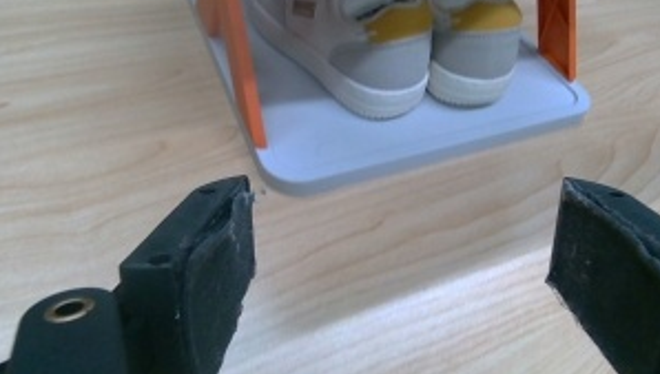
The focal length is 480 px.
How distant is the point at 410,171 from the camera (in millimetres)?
286

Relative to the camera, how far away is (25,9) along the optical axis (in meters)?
0.344

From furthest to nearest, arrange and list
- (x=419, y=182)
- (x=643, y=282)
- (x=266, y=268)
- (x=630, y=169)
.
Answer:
(x=630, y=169) > (x=419, y=182) > (x=266, y=268) > (x=643, y=282)

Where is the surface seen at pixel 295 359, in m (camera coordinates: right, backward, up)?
(-0.015, -0.209, -0.075)

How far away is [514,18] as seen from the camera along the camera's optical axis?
0.901 ft

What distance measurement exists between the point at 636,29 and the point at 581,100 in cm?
17.2

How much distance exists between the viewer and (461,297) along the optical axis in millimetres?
236

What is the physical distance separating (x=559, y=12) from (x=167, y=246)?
352 mm

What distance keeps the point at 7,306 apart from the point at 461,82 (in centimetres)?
26.1

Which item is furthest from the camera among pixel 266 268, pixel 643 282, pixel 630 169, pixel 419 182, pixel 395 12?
pixel 630 169

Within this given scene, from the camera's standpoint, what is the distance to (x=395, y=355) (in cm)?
21.4

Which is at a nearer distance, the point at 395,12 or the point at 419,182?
the point at 395,12

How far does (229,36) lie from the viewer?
0.259 metres

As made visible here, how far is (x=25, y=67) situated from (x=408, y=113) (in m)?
0.241

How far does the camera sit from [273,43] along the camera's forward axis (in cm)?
32.9

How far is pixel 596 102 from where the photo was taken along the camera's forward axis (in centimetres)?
35.0

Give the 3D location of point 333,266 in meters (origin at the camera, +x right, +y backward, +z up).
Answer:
(0.002, -0.240, -0.040)

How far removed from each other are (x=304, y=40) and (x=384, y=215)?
12.2 centimetres

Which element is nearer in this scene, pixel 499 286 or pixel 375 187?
pixel 499 286

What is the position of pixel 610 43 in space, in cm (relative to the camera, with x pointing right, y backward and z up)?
(24.8, -40.7, 12.7)

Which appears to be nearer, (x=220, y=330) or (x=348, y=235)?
(x=220, y=330)

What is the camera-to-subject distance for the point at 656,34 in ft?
1.406

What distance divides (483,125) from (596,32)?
20.7 centimetres
